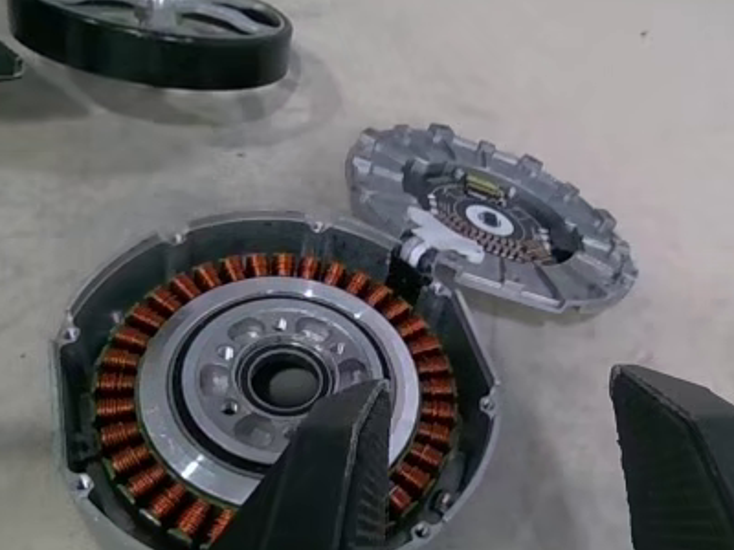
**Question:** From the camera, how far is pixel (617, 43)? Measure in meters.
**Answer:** Roughly 0.331 m.

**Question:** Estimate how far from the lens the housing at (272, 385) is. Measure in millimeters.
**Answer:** Looks like 160 mm.

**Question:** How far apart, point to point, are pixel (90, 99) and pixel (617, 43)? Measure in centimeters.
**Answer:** Best guess: 22.7 cm.

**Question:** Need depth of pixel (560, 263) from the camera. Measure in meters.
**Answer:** Roughly 0.207 m.

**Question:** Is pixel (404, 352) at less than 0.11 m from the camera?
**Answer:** no

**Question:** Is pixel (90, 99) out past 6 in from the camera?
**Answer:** yes

